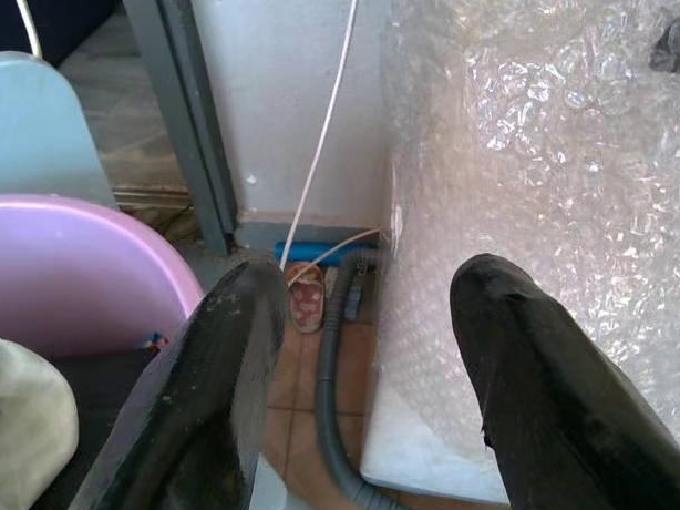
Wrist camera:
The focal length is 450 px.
(1) please estimate depth for pixel (x=31, y=396)
Reply in plain English.
Solution: Relative to the camera, pixel (x=31, y=396) sits at a depth of 24.3 cm.
(2) Could you tell me how far apart pixel (x=31, y=396) and pixel (x=258, y=131) really are? Reply in plain English.
Solution: Pixel (x=31, y=396) and pixel (x=258, y=131) are 65.6 cm apart.
(3) Seen from the camera, which is farther off, pixel (x=237, y=112) or pixel (x=16, y=214)? Reply in plain English.
Solution: Given pixel (x=237, y=112) and pixel (x=16, y=214), the farther one from the lens is pixel (x=237, y=112).
(4) Tell me how far into the scene pixel (x=258, y=131) sits, measured from the camera. Reply in plain English.
Solution: The distance from the camera to pixel (x=258, y=131) comes out to 82.5 cm.
(5) Which of pixel (x=264, y=14) and pixel (x=82, y=186) is at the greater distance from the camera? Reply in plain English.
Solution: Checking pixel (x=264, y=14) against pixel (x=82, y=186), the farther from the camera turns out to be pixel (x=264, y=14).
